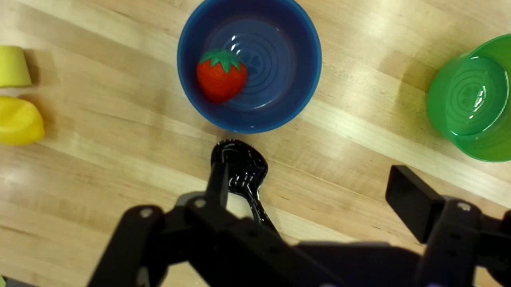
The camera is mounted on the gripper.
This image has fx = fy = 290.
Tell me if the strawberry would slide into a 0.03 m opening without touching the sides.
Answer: no
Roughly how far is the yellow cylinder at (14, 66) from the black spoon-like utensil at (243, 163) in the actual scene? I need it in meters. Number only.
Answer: 0.236
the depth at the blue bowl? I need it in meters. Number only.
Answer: 0.286
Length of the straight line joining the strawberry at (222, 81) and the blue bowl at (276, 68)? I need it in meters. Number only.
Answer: 0.060
